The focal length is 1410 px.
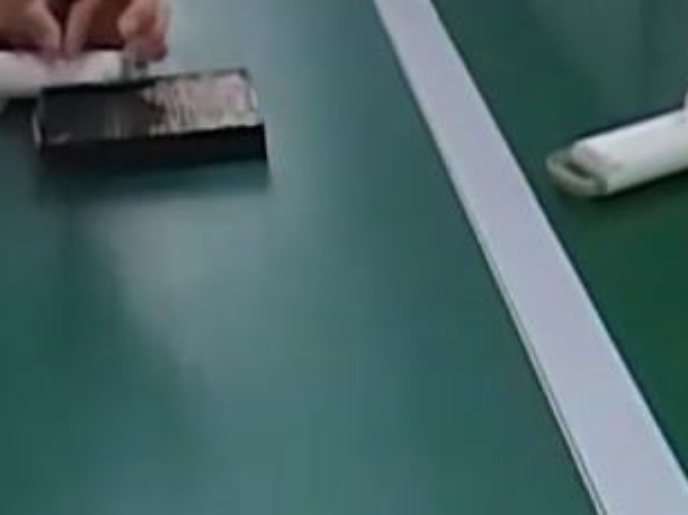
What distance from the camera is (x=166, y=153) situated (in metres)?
0.849

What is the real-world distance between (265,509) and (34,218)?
26.0 centimetres

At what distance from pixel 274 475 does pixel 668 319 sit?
0.904 m

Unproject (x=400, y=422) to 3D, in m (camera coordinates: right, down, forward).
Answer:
(0.037, 0.110, 0.936)

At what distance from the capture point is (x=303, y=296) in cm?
88.3

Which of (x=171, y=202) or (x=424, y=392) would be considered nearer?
(x=171, y=202)

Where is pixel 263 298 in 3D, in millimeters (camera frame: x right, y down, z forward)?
(-50, 26, 879)

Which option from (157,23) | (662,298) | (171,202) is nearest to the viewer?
(171,202)

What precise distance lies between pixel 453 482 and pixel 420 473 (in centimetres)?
2.9

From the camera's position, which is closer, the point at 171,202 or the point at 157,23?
the point at 171,202

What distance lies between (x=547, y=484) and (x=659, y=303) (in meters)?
0.779

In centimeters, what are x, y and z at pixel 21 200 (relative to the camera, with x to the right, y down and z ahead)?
(-19.8, -3.5, 86.5)

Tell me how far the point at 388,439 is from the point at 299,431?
6.0 cm

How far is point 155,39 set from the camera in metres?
0.947

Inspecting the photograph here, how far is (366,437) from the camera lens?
0.938 metres

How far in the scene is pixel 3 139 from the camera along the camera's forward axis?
889 mm

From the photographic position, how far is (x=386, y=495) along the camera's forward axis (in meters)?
0.952

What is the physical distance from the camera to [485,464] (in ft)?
3.158

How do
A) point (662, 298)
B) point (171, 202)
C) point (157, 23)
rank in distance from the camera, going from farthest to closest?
point (662, 298)
point (157, 23)
point (171, 202)

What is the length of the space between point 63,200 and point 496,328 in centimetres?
28.7

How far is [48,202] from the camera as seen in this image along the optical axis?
85.2 cm

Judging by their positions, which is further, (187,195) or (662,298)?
(662,298)

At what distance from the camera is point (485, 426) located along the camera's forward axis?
951 millimetres
